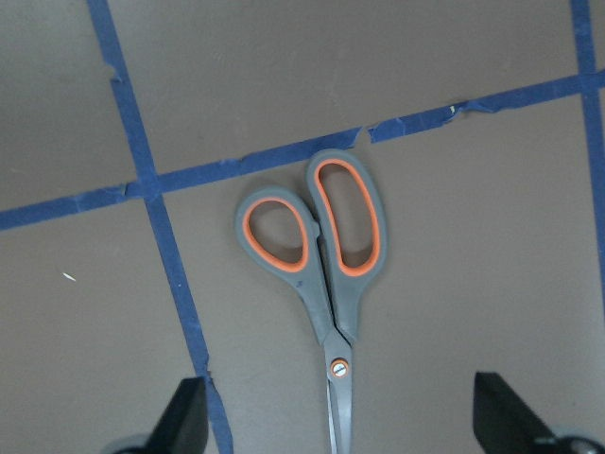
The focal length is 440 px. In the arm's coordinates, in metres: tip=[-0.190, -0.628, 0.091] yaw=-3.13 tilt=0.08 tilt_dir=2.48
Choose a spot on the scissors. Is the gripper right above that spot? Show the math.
Scissors: pixel (333, 309)
Spot straight below the gripper: (317, 310)
Offset right in the image: about 0.009 m
Offset up in the image: about -0.001 m
Image right, in the arm's axes = (cos(yaw), sin(yaw)) = (cos(-3.13), sin(-3.13)) = (-1.000, -0.012)
Image up, in the arm's axes = (-sin(yaw), cos(yaw)) = (0.012, -1.000)
Move = offset right * image right + offset up * image up = 0.009 * (-1.000, -0.012) + (-0.001) * (0.012, -1.000) = (-0.009, 0.001) m
New position = tip + move = (-0.190, -0.628) + (-0.009, 0.001) = (-0.199, -0.627) m
Distance to move = sqrt((-0.009)^2 + 0.001^2) = 0.009 m
Lined up (within 0.02 m)? 0.009 < 0.02, so yes
